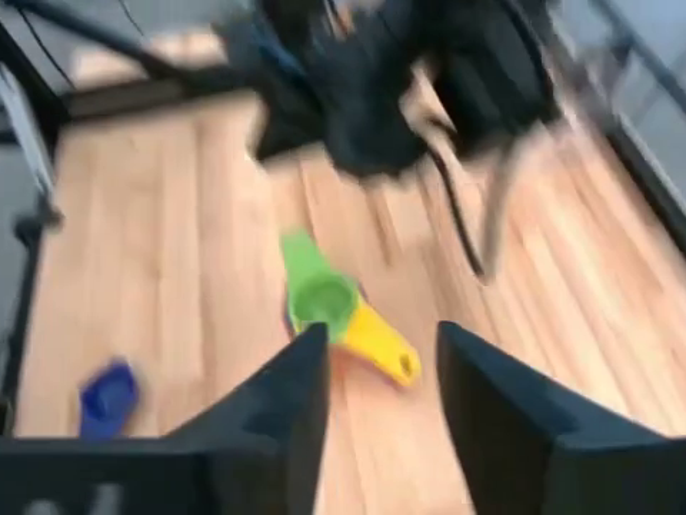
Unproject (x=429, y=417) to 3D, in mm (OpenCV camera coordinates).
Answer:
(82, 151, 439)

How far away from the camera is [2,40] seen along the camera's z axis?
22.07 inches

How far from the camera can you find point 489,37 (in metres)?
0.257

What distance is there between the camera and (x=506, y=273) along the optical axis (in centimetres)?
50.9

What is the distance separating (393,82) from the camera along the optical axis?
11.92 inches

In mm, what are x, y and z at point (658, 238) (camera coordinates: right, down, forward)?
(353, -22, 517)

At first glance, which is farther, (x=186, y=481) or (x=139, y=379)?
(x=139, y=379)

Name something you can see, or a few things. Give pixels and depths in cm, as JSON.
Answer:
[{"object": "yellow handle", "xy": [383, 351], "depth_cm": 41.2}]

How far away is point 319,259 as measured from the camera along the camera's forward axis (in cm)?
45.9

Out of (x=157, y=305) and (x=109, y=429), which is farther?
(x=157, y=305)

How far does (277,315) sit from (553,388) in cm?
44.6

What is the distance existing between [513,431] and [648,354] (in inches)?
18.83

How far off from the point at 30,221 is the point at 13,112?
5.78 inches

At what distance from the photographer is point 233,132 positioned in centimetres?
65.0

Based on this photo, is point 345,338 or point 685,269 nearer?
point 345,338

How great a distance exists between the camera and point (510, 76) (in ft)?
0.836

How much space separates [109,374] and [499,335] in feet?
1.297

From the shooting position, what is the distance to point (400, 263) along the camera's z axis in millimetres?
525
